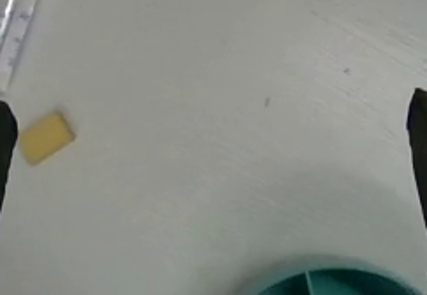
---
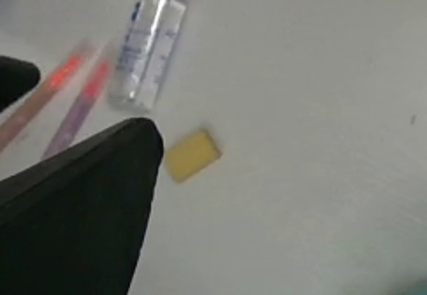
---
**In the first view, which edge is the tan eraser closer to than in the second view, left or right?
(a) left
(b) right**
a

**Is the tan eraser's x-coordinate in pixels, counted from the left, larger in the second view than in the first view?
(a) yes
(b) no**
a

